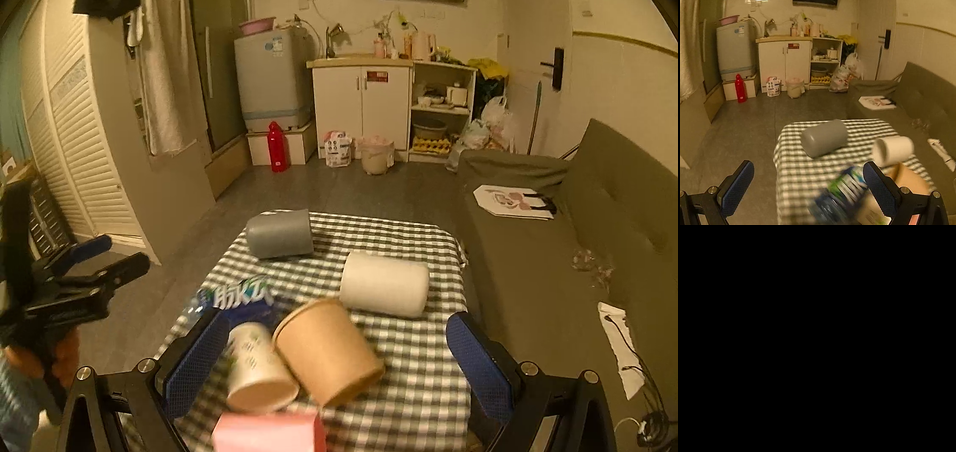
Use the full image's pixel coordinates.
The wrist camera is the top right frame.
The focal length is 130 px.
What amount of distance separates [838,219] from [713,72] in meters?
1.84

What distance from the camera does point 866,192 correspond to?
0.18 m

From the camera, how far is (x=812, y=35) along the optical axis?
1720 millimetres

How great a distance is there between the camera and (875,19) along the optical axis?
1.40 meters

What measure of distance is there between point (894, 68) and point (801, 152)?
1474 mm

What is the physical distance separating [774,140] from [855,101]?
2.445 ft

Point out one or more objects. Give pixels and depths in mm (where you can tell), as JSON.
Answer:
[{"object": "blue-labelled water bottle", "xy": [839, 194]}, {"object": "white cabinet", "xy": [784, 62], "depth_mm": 1684}, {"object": "washing machine", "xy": [735, 47], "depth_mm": 1278}, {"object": "white cup", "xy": [893, 151], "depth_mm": 261}, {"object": "grey cup", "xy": [824, 138], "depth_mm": 289}, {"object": "red bottle", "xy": [740, 88], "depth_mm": 1469}]

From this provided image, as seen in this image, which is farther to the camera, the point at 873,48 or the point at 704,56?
the point at 873,48

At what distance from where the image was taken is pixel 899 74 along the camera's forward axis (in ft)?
3.96

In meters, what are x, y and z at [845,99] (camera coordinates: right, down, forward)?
(0.382, -0.188, 1.851)

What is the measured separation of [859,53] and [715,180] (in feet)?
7.70

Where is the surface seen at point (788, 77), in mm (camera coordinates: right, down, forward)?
(-408, -501, 1805)

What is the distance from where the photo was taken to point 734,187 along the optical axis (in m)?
0.06

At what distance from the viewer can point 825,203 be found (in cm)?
15.7

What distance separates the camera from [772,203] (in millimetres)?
592

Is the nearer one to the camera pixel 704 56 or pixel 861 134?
pixel 861 134

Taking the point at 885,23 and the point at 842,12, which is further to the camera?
the point at 842,12

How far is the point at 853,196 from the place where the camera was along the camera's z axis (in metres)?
0.17
